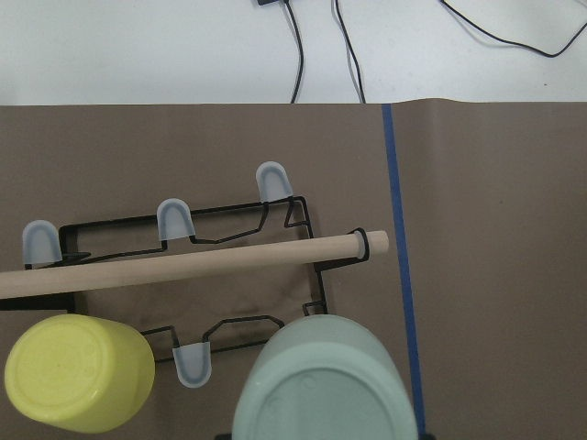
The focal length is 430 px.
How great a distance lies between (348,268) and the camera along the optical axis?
429mm

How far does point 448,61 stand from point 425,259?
1.057 feet

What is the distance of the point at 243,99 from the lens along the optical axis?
550 mm

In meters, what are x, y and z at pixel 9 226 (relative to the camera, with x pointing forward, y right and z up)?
(0.390, -0.261, -0.005)

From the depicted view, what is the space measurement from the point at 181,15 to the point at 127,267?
44.6cm

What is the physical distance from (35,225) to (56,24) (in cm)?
40.9

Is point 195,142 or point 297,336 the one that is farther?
point 195,142

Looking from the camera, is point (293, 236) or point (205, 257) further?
point (293, 236)

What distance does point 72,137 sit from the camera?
1.349ft

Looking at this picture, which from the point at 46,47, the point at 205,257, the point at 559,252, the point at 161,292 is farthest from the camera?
the point at 46,47

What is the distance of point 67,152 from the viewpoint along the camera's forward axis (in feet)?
1.34

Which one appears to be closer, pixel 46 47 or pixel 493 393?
pixel 493 393

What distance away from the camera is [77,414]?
0.743ft

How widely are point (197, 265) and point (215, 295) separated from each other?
0.587 ft

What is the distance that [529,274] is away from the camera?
45.5cm

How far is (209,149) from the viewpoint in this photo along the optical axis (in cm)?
42.8

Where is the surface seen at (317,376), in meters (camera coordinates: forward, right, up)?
(0.137, 0.008, -0.050)

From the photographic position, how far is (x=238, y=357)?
40.0 centimetres

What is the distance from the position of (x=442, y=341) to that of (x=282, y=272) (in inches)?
6.97

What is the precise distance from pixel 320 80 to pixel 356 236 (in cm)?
37.6

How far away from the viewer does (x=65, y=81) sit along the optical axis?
520 millimetres

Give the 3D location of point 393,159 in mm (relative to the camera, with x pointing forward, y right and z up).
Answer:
(454, 107, 66)

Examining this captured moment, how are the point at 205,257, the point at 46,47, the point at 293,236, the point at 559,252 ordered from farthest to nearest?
the point at 46,47, the point at 559,252, the point at 293,236, the point at 205,257
